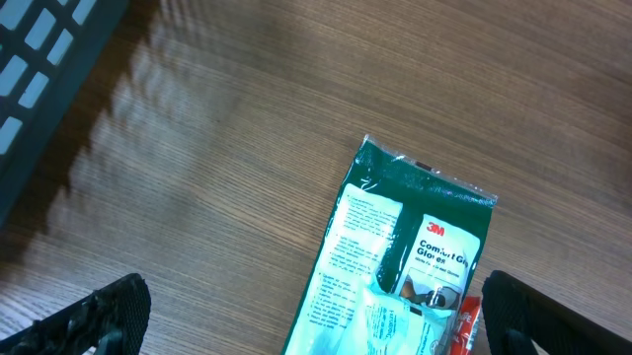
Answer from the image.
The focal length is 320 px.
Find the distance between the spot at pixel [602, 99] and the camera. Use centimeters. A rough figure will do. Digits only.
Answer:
33
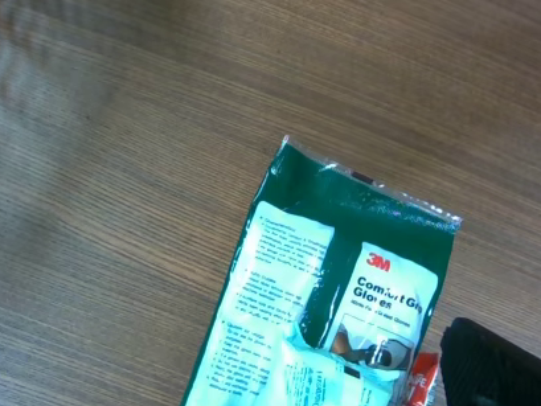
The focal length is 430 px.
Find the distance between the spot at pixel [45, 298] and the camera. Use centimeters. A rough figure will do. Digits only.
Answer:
25
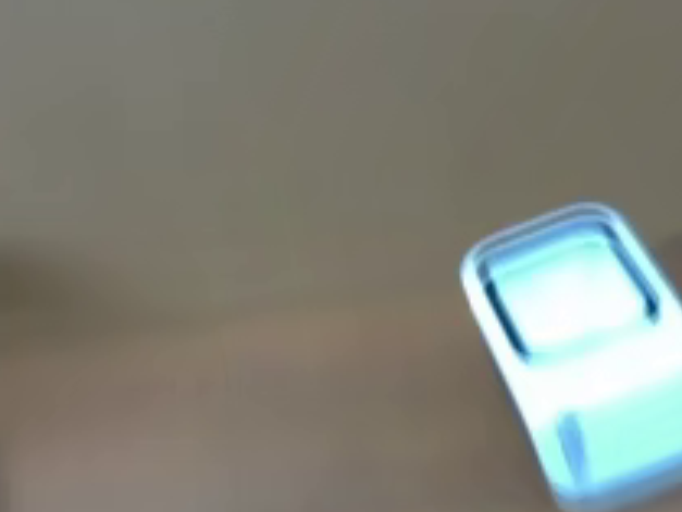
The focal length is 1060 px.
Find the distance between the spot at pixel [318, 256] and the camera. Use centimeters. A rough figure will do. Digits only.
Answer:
76
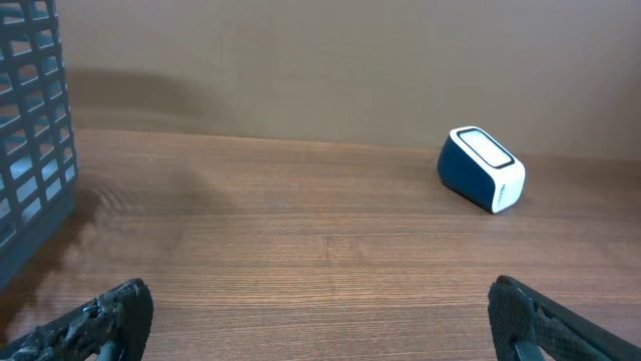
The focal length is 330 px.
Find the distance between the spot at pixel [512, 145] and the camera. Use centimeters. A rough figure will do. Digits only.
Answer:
69
